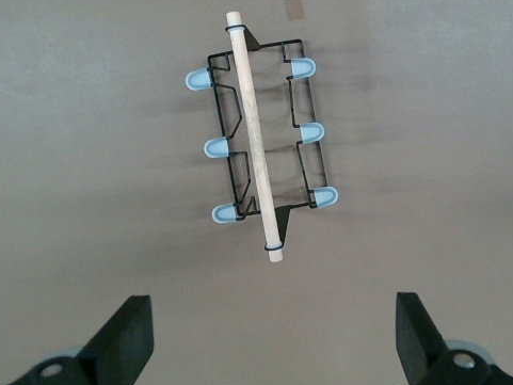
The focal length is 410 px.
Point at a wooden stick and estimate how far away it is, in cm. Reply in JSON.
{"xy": [273, 242], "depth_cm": 41.5}
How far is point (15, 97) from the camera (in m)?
0.578
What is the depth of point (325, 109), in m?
0.575
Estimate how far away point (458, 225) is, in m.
0.591
